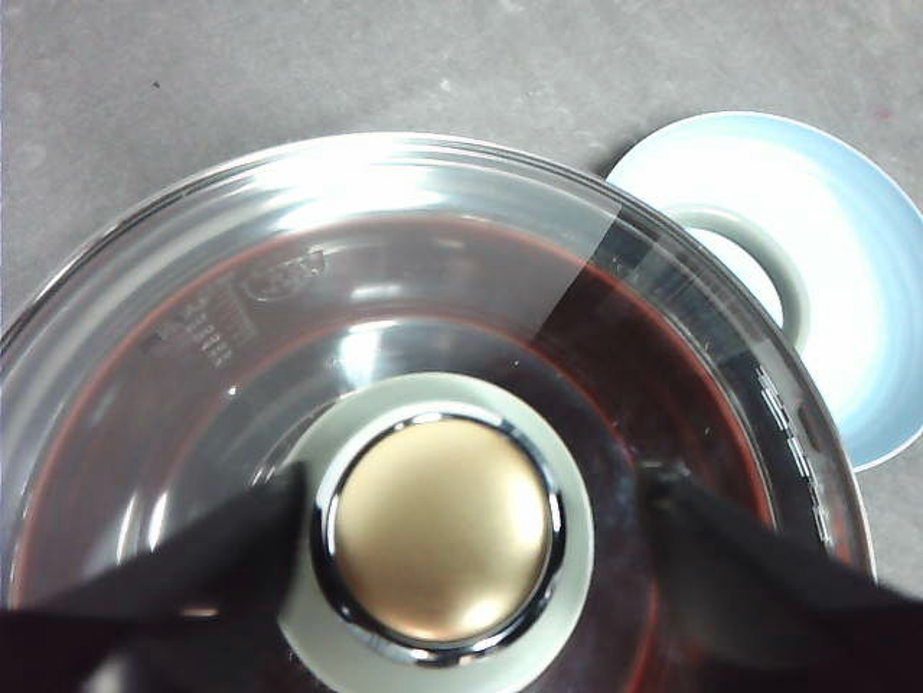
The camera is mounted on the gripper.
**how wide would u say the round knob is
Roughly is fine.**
roughly 4 cm

